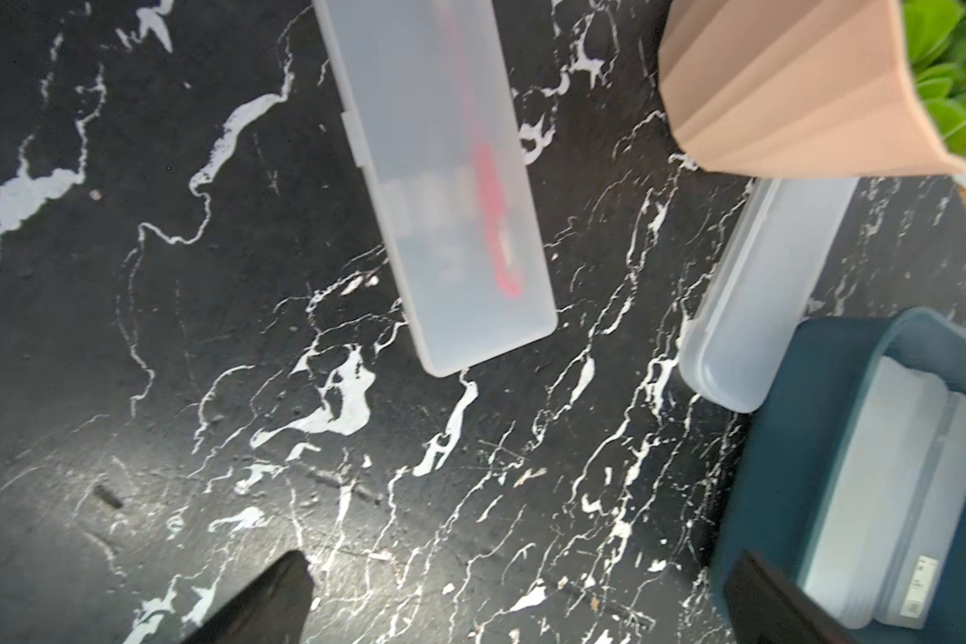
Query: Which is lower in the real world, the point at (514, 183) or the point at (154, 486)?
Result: the point at (154, 486)
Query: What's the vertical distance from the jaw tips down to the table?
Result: 12.8 centimetres
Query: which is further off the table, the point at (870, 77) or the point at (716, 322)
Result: the point at (870, 77)
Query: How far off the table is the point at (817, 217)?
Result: 1.7 centimetres
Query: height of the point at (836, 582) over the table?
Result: 3.0 centimetres
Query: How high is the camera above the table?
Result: 20.6 centimetres
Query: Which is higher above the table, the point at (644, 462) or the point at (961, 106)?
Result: the point at (961, 106)
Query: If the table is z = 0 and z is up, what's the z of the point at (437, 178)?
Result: 2.2 centimetres
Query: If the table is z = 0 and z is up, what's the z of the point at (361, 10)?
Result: 2.2 centimetres
